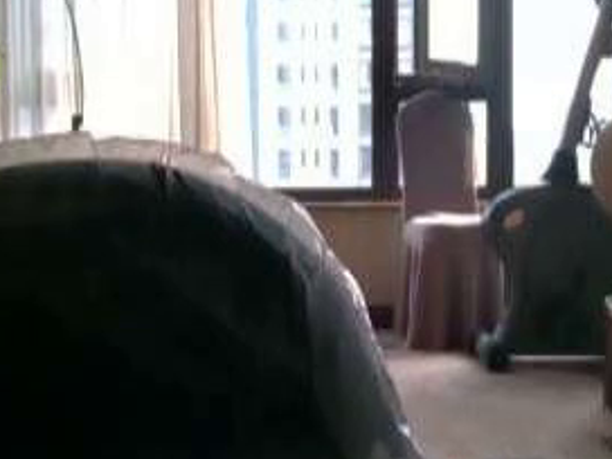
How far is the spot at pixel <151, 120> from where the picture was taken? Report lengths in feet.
It's about 11.3 feet away.
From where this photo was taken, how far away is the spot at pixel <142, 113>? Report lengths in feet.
About 11.6 feet.
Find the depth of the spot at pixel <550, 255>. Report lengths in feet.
The spot at pixel <550, 255> sits about 9.1 feet away.
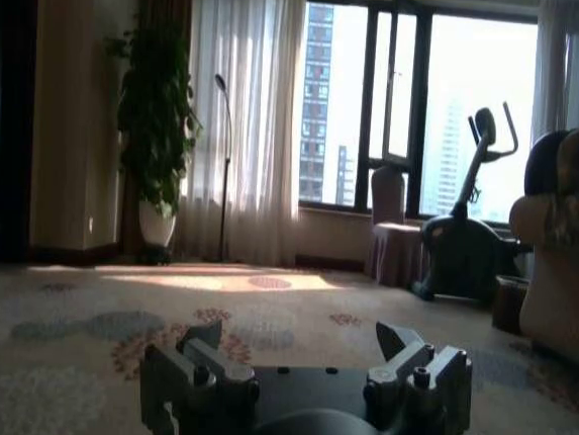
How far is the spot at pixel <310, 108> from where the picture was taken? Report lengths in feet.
It's about 12.0 feet away.
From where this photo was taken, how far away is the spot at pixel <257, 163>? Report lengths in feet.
About 11.4 feet.
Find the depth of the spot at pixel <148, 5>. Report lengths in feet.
The spot at pixel <148, 5> sits about 10.8 feet away.
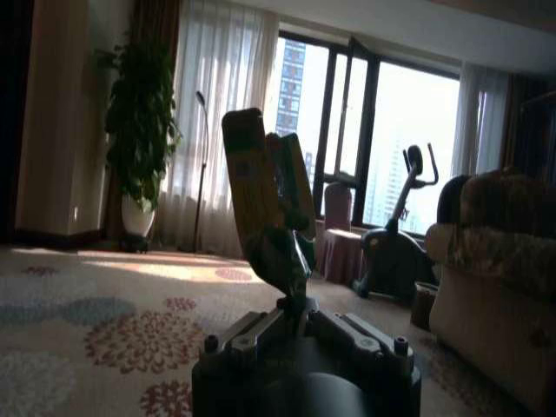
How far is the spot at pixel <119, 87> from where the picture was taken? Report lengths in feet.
It's about 8.9 feet away.
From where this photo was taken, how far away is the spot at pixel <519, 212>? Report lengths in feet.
About 5.8 feet.
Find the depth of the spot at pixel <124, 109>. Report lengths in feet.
The spot at pixel <124, 109> sits about 8.6 feet away.
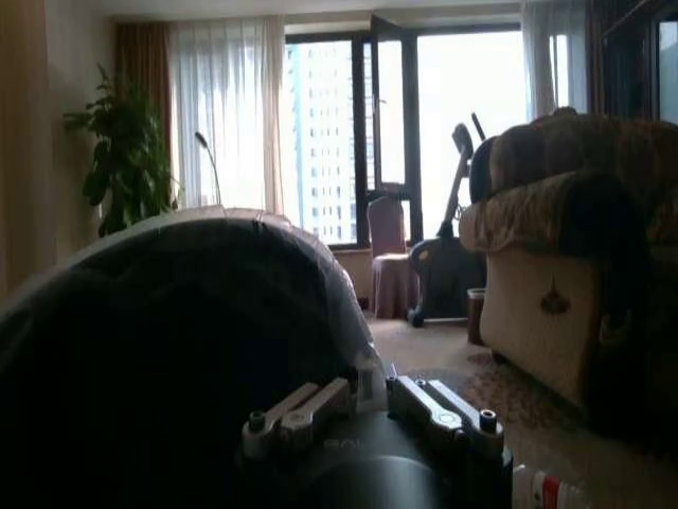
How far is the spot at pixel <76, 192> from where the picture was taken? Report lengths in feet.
It's about 9.3 feet away.
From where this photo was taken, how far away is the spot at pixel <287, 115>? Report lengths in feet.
About 11.8 feet.
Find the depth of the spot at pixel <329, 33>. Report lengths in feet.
The spot at pixel <329, 33> sits about 12.3 feet away.
